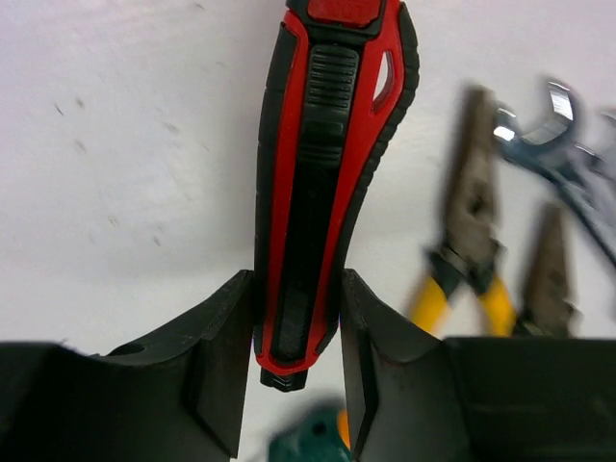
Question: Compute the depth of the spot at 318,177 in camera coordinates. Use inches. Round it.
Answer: Maybe 4 in.

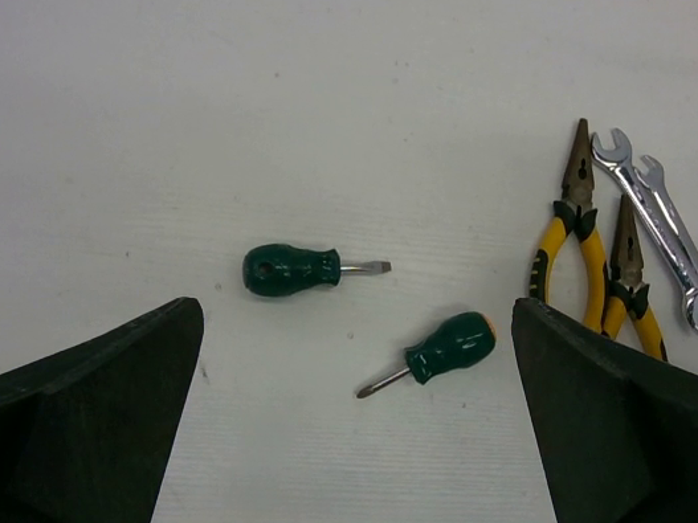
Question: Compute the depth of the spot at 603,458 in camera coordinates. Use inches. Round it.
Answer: Maybe 4 in.

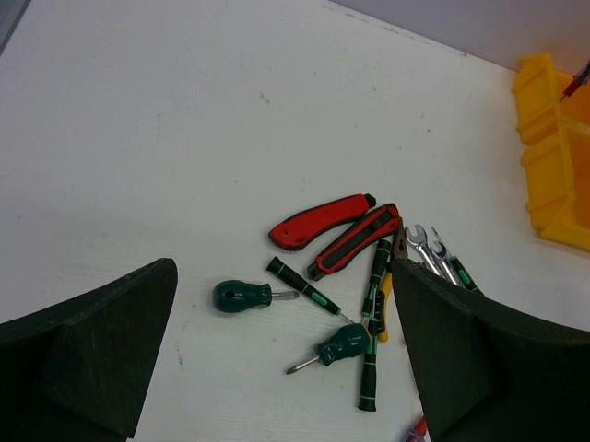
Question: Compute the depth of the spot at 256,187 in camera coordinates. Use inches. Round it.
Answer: Maybe 17 in.

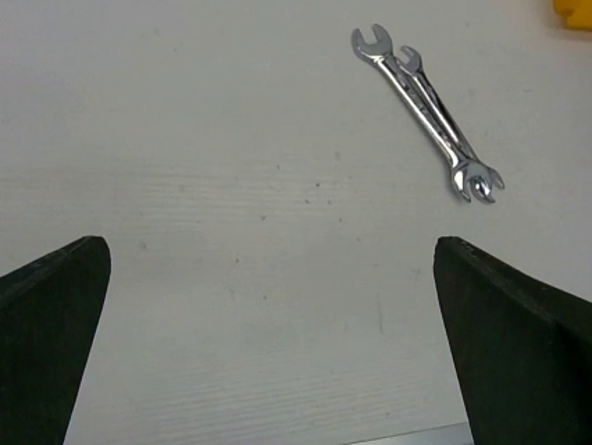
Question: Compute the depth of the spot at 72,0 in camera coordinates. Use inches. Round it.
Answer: Maybe 14 in.

